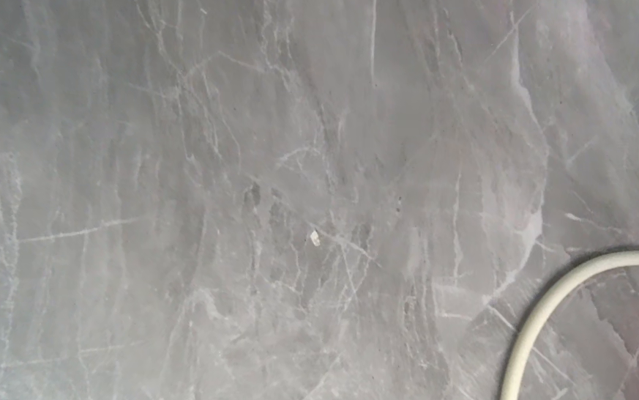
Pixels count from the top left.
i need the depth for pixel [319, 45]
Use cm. About 20.4 cm.
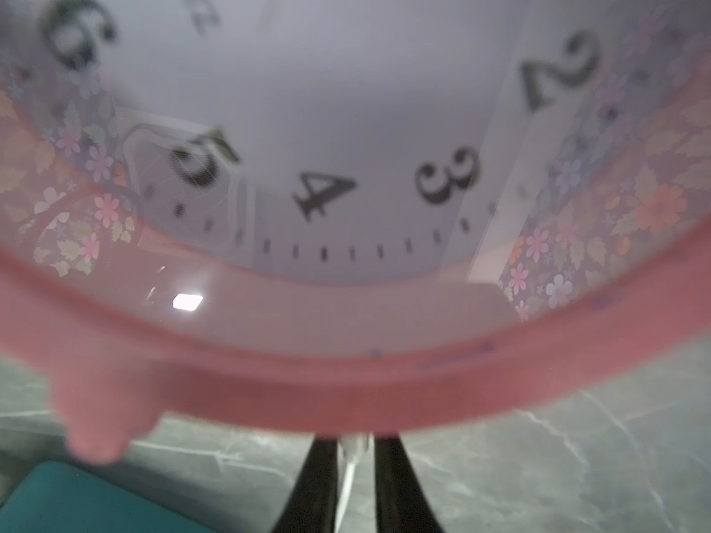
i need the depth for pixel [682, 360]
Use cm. About 8.8 cm.
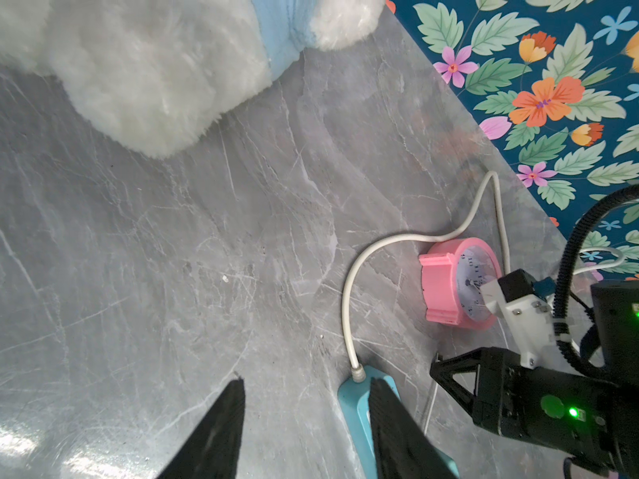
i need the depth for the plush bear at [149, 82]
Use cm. About 12.1 cm.
